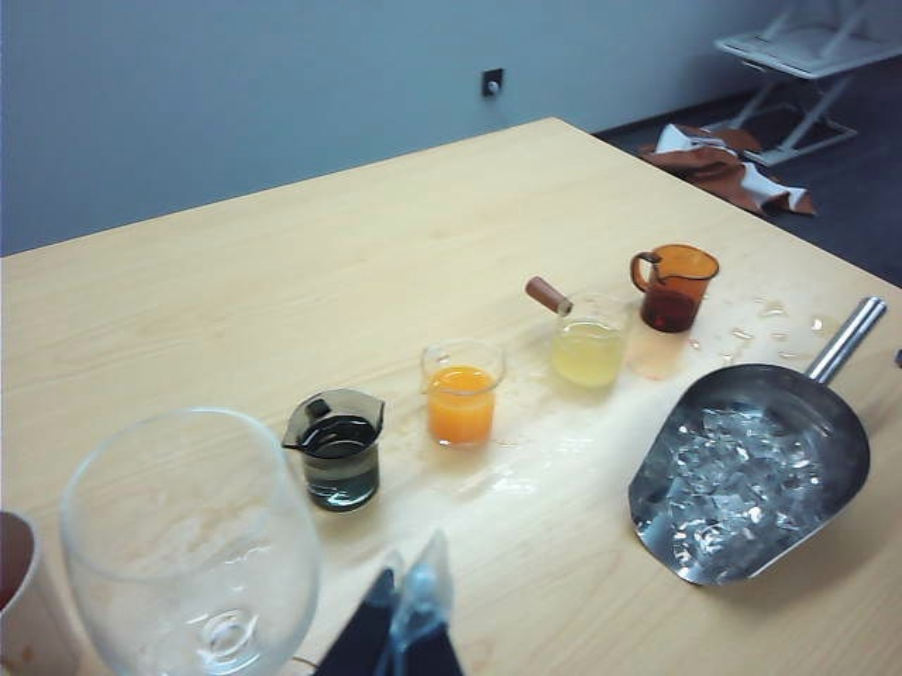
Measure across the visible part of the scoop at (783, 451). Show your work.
True size ≈ 12.2 cm
Edge pixels: (723, 368), (832, 519)
Apparent size = √((832 - 723)² + (519 - 368)²) = 186 px
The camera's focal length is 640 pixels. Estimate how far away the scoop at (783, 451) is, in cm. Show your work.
Distance from the camera = focal length · true size / apparent size = 640 · 12.2 / 186 = 42.0 cm
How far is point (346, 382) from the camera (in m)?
0.52
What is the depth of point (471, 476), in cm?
45.1
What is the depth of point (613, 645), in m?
0.36
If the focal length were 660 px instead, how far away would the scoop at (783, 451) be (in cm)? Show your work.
Distance from the camera = focal length · true size / apparent size = 660 · 12.2 / 186 = 43.3 cm
